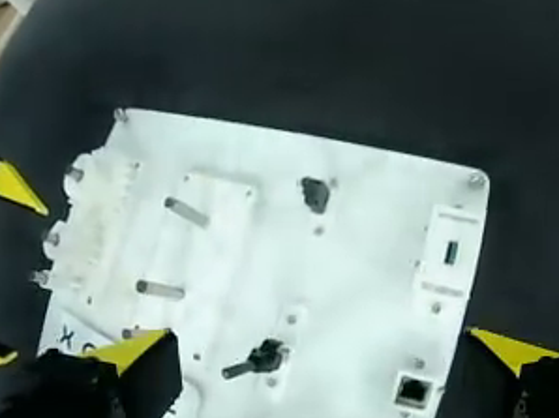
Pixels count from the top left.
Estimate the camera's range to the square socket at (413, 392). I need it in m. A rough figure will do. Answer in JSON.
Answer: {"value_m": 0.18}
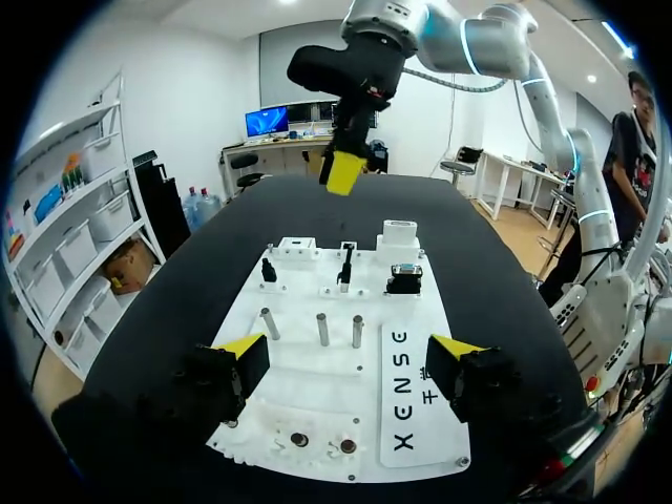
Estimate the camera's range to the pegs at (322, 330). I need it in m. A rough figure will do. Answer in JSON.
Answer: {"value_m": 0.19}
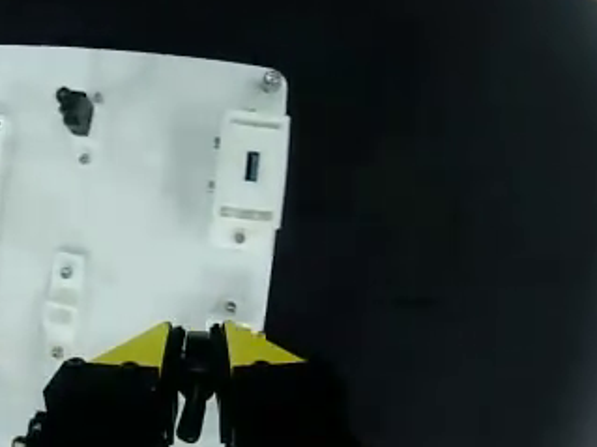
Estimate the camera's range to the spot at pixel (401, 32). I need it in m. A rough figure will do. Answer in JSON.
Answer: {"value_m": 0.22}
